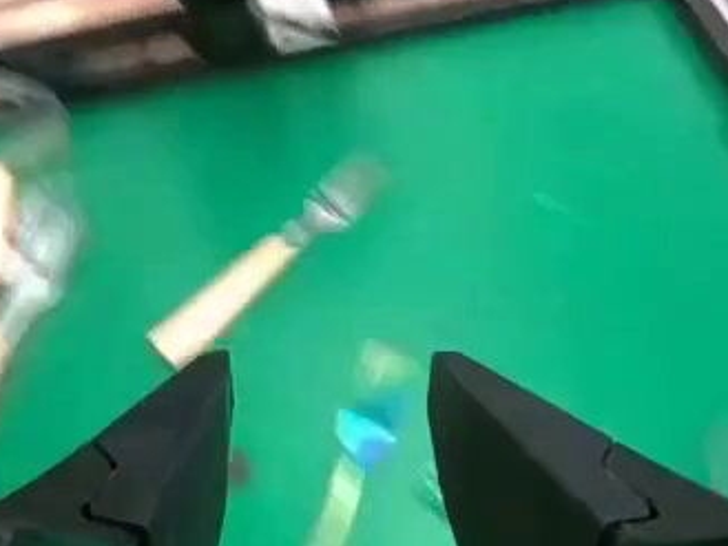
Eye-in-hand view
Query: Tell me how far into the scene the blue-handled fork at [357, 438] sits, measured from the camera. (in metres) Round it.
Result: 0.44 m
Query: Tell me how far into the scene the point at [43, 173] sits, measured from the camera. (in metres) Round it.
Result: 0.50 m
Query: Tell me how far into the scene the point at [463, 290] sits, measured from the camera. (in metres) Round it.
Result: 0.50 m
Query: Tell me how far into the scene the point at [689, 76] sits, measured from the camera. (in metres) Round it.
Result: 0.61 m
